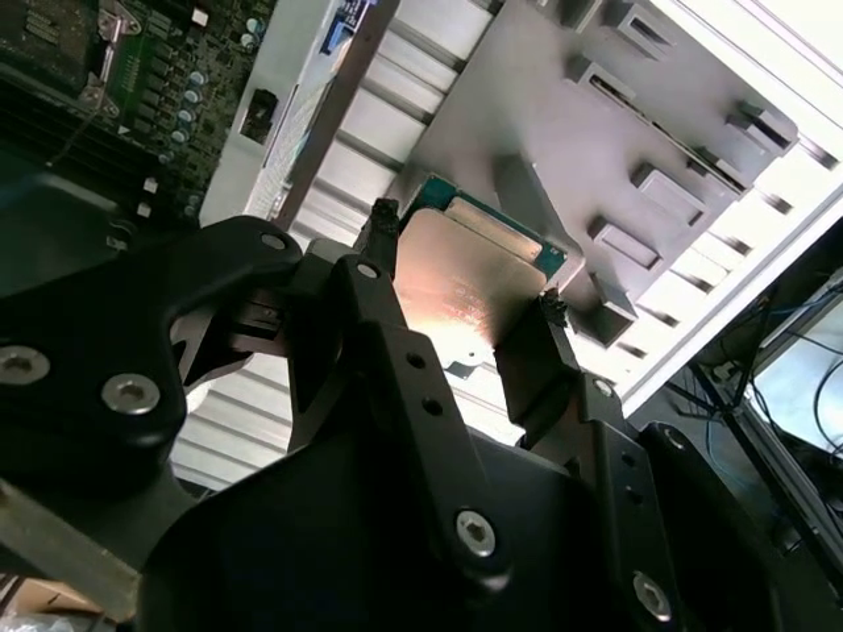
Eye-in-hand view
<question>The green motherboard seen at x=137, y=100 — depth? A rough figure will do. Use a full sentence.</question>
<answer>The green motherboard seen at x=137, y=100 sits 334mm from the camera.</answer>
